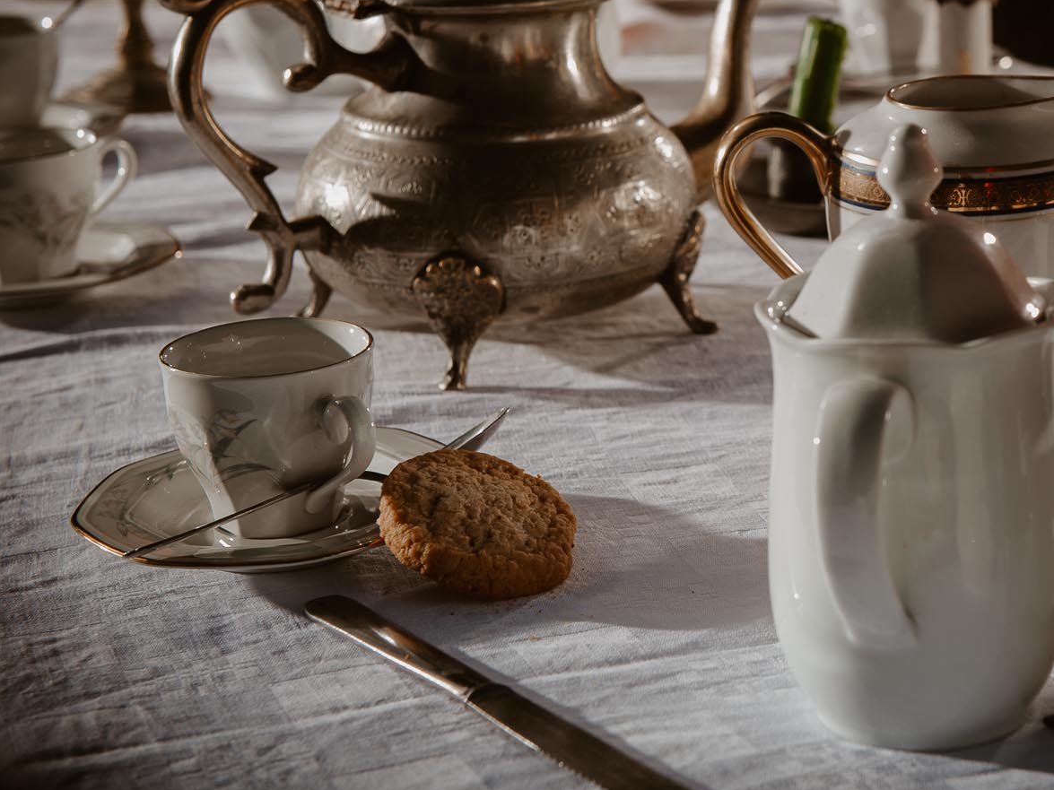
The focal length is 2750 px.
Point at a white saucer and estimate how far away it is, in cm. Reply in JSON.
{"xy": [184, 507], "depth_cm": 96.0}
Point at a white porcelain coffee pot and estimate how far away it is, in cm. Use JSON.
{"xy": [917, 473], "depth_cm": 76.7}
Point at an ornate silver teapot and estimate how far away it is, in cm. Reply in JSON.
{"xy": [477, 111], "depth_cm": 110.5}
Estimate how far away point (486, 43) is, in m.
1.11
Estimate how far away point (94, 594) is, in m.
0.91
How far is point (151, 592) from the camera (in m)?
0.91
